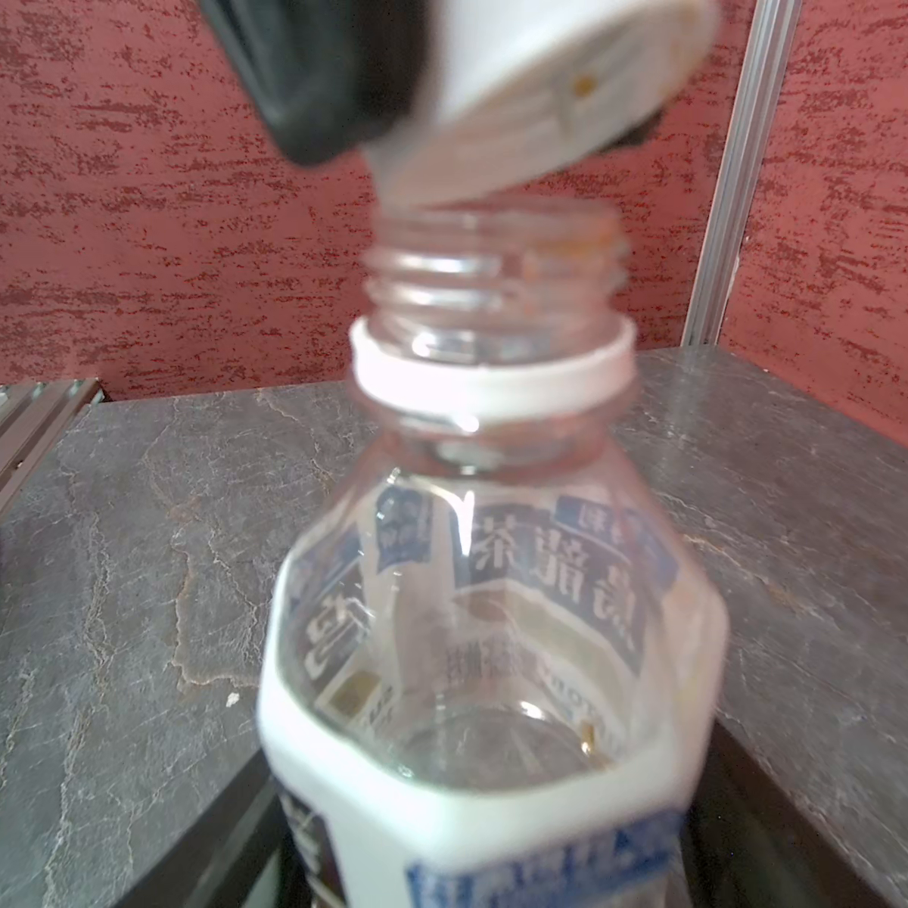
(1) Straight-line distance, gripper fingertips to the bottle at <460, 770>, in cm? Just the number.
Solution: 3.4
